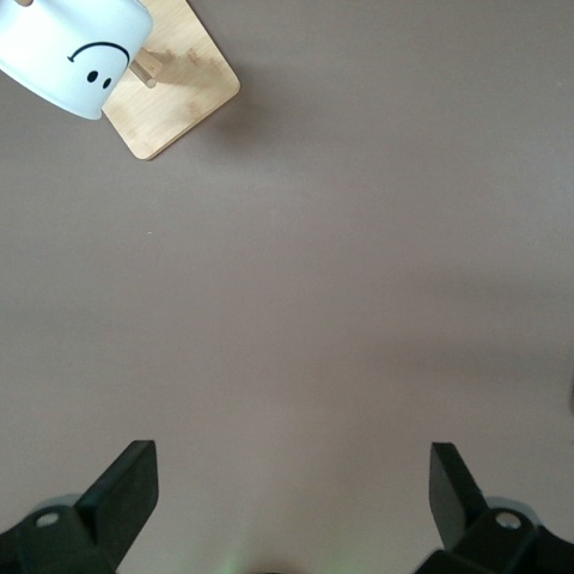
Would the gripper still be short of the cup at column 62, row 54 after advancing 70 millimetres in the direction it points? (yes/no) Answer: yes
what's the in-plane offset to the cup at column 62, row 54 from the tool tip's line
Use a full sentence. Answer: Move 161 millimetres to the left and 205 millimetres up to align with the cup at column 62, row 54.
